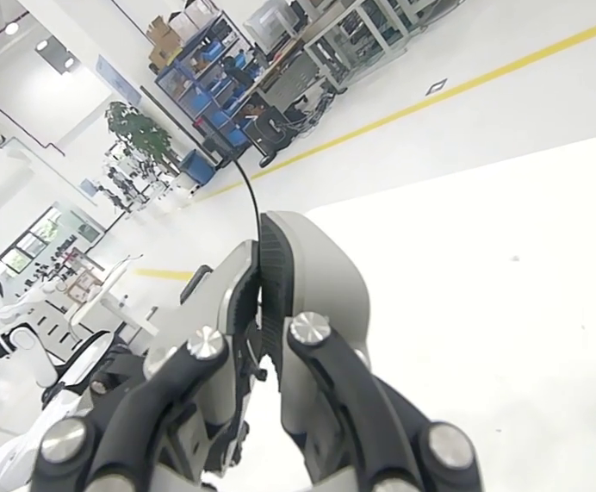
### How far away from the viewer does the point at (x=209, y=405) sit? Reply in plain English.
The camera depth at the point at (x=209, y=405) is 0.09 m.

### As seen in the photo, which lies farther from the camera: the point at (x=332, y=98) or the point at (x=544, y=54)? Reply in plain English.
Of the point at (x=332, y=98) and the point at (x=544, y=54), the one sitting further away is the point at (x=332, y=98).

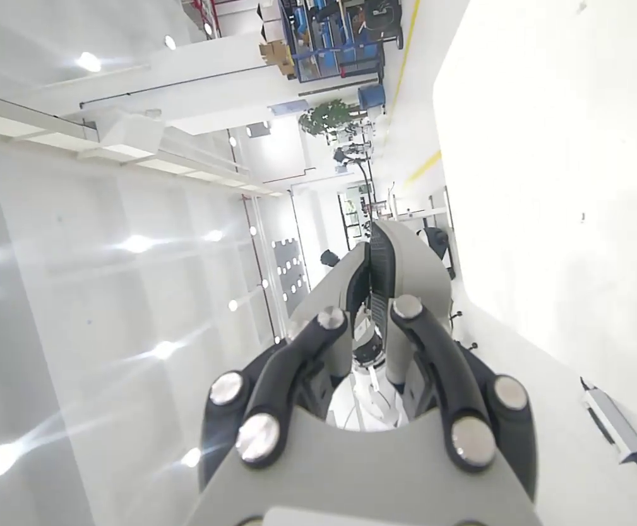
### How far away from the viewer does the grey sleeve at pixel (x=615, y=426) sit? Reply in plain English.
The camera depth at the grey sleeve at pixel (x=615, y=426) is 1.02 m.

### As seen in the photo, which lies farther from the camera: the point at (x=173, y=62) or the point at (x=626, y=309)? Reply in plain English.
Of the point at (x=173, y=62) and the point at (x=626, y=309), the one sitting further away is the point at (x=173, y=62).

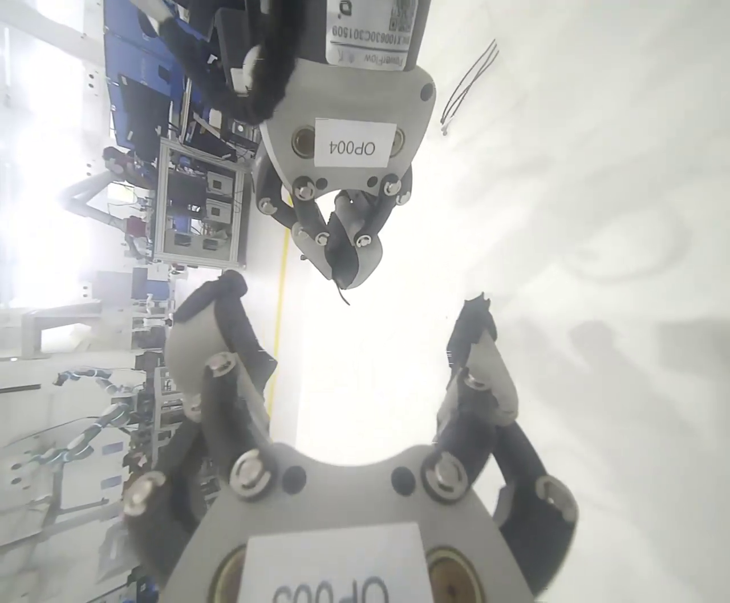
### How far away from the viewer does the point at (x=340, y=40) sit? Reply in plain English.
The camera depth at the point at (x=340, y=40) is 0.08 m.

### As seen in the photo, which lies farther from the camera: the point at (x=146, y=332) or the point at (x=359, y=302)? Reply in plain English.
Of the point at (x=146, y=332) and the point at (x=359, y=302), the one sitting further away is the point at (x=146, y=332).

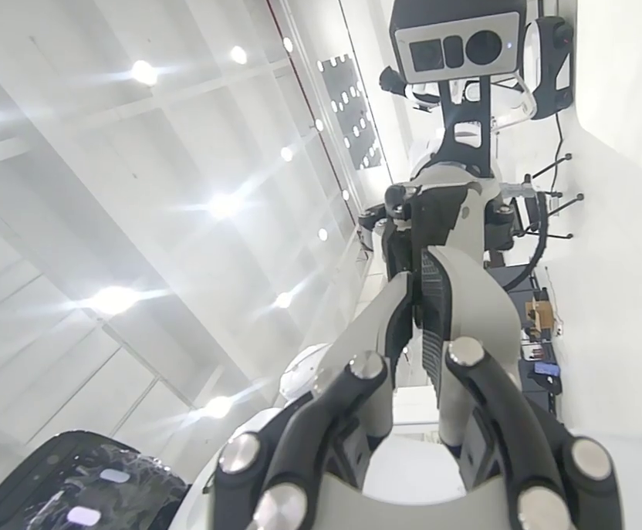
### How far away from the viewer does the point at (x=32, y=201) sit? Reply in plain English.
The camera depth at the point at (x=32, y=201) is 3.64 m.

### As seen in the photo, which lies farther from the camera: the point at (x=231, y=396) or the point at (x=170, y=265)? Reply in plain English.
Of the point at (x=231, y=396) and the point at (x=170, y=265), the one sitting further away is the point at (x=231, y=396).

